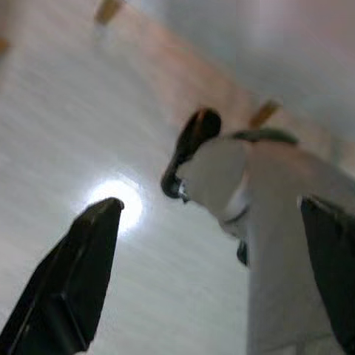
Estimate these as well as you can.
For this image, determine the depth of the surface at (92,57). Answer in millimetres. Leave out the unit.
565
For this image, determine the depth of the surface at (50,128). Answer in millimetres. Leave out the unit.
584
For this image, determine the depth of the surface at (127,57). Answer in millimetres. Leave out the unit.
578
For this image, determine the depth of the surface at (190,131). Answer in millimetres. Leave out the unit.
600
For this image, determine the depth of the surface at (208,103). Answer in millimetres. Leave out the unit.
618
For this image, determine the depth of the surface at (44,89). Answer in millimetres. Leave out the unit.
563
